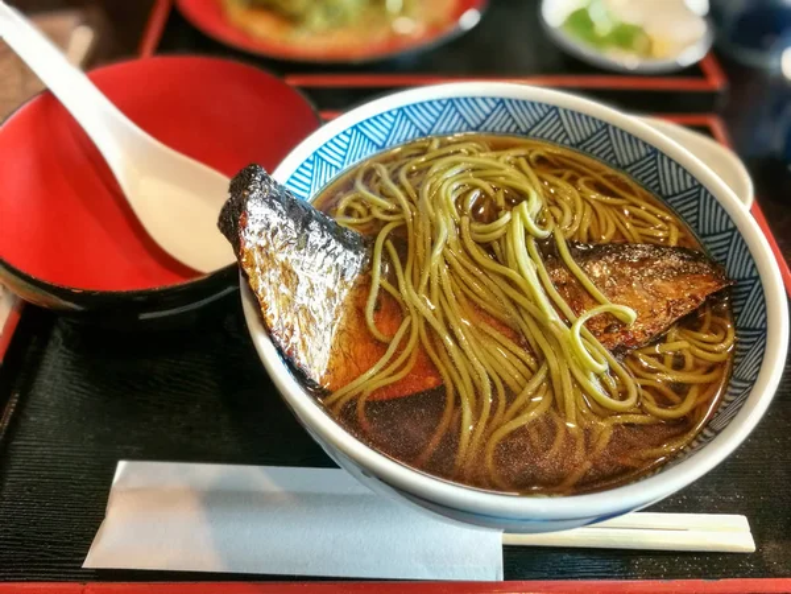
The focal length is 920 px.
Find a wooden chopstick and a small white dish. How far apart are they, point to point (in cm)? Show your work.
Wooden chopstick: pixel (650, 535), depth ≈ 31.2 cm
Small white dish: pixel (711, 157), depth ≈ 42.2 cm
Difference across the image ≈ 15.5 cm
Depth difference = 42.2 - 31.2 = 11.0 cm
Total distance = sqrt(difference across the image^2 + depth difference^2) = sqrt(15.5^2 + 11.0^2) = 19.0 cm
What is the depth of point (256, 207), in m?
0.279
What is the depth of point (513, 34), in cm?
55.9
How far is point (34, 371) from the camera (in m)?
0.360
